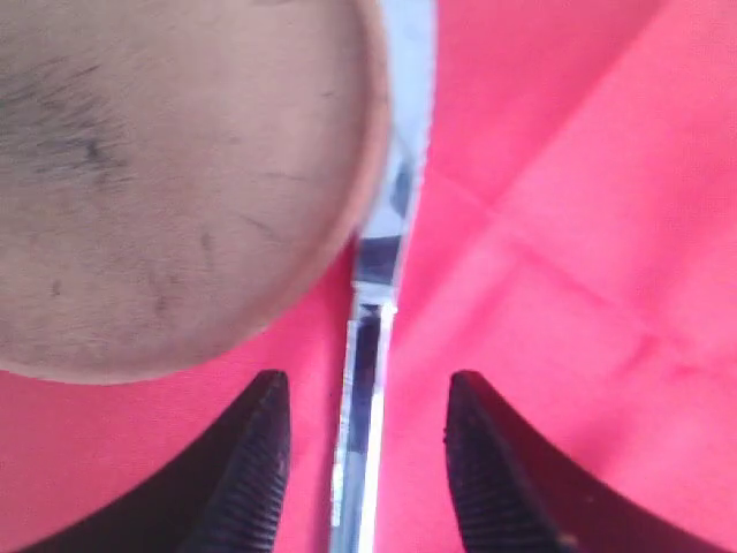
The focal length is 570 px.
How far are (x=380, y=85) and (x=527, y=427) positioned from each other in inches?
3.33

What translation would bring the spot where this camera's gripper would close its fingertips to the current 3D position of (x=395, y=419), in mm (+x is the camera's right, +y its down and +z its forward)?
(6, 9, 27)

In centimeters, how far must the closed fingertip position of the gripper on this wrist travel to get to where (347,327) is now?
3.2

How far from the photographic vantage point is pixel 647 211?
0.463 feet

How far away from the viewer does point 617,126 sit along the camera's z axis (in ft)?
0.464

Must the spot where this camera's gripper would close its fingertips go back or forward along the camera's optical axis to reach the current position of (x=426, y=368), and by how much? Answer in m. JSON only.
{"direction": "forward", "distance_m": 0.026}

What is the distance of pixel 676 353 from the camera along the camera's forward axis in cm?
14.0

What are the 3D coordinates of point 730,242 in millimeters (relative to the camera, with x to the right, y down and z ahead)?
(89, -3, 140)

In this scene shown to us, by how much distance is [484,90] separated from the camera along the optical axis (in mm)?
144

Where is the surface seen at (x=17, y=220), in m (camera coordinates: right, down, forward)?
(-0.091, -0.009, 0.150)

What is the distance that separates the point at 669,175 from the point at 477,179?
0.046 m

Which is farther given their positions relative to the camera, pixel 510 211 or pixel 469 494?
pixel 510 211

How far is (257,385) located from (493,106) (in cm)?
8.9

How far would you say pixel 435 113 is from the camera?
5.69 inches

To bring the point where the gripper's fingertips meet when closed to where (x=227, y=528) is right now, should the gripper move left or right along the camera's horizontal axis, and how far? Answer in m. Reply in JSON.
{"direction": "left", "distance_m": 0.019}

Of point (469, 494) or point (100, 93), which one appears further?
point (100, 93)

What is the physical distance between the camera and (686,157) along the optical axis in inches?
5.52

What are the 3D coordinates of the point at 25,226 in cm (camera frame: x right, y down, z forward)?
(-8.9, -0.7, 15.0)

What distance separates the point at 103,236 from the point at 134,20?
5.6 centimetres

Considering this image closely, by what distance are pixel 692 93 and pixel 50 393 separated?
18.2 cm

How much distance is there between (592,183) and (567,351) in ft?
0.139

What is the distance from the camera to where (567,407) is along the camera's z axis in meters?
0.143

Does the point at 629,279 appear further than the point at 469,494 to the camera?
Yes

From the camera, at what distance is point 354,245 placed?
0.481 feet

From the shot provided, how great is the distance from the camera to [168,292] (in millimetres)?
147
